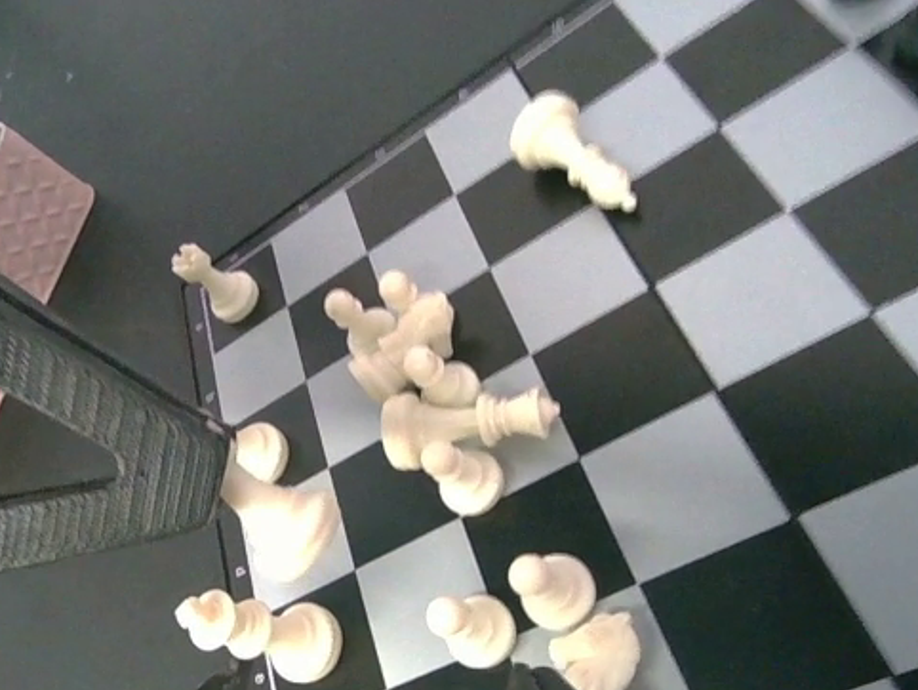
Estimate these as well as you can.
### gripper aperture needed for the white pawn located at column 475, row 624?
15 mm.

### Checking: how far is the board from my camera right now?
159 mm.

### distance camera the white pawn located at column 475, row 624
159 mm.

